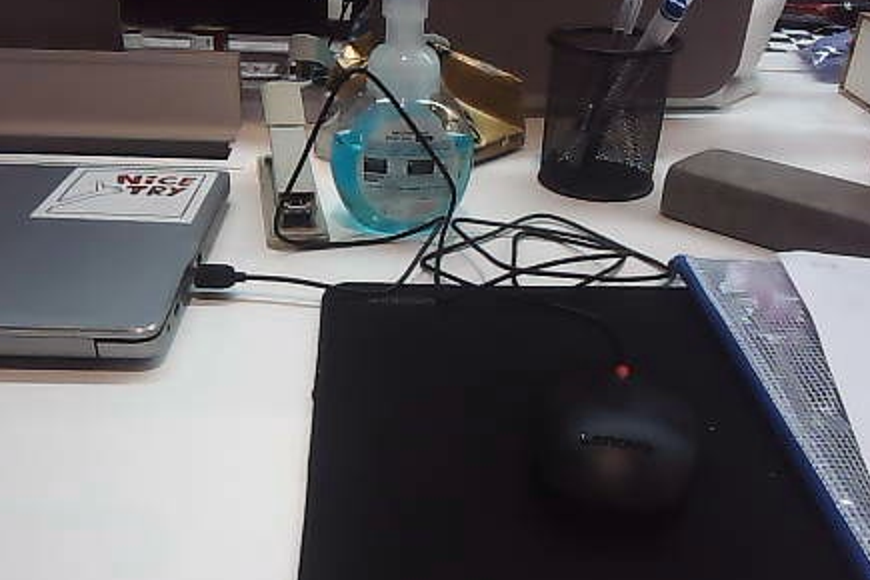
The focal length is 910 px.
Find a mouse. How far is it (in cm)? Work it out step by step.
Position in the image: (615, 439)
Edge pixels: (532, 430), (697, 447)
Span in the image = sqrt((697 - 532)^2 + (447 - 430)^2) = 166 px
Actual span: about 6.2 cm
Depth = focal length * actual span / span in the image = 910 * 6.2 / 166 = 34.0 cm
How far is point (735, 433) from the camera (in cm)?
39.1
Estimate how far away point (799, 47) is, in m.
1.090
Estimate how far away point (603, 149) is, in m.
0.638
